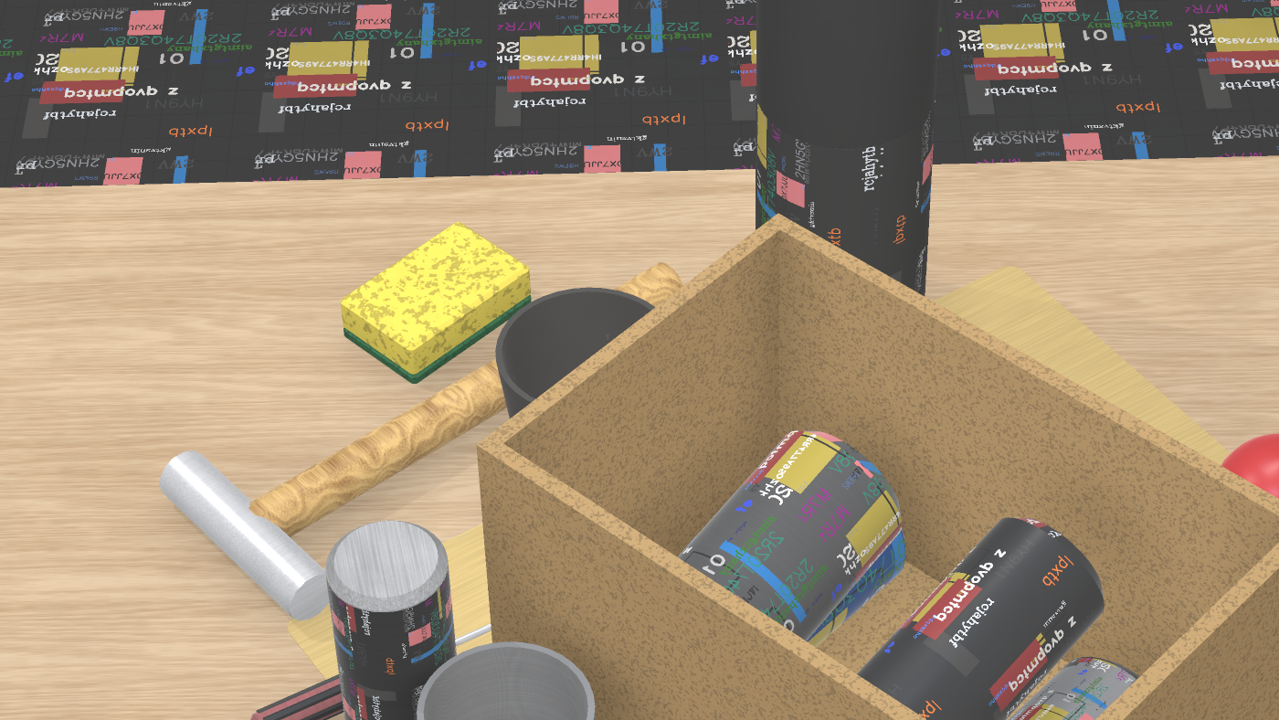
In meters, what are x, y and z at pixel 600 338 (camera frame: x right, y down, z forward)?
(-0.019, -0.010, 1.573)

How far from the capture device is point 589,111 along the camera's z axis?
10.387 feet

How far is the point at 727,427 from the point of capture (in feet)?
5.087

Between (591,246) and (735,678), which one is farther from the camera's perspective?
(591,246)

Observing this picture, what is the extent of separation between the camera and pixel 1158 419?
1645 mm

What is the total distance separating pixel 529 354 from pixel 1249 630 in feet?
1.277

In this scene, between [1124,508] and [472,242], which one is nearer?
[1124,508]

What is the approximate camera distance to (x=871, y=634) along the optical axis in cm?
154.2

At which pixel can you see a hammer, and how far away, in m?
(341, 477), 1.596 m

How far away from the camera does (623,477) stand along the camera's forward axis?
1.497 metres

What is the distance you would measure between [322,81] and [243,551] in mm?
1688

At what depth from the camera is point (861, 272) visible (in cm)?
147.8

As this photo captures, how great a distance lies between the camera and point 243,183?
1.793 metres

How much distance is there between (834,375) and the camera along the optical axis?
1.532 meters

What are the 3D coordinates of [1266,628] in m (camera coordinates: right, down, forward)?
(0.263, 0.113, 1.366)

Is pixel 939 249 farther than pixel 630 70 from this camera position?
No

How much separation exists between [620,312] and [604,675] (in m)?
0.204

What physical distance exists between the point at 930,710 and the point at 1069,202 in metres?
0.472
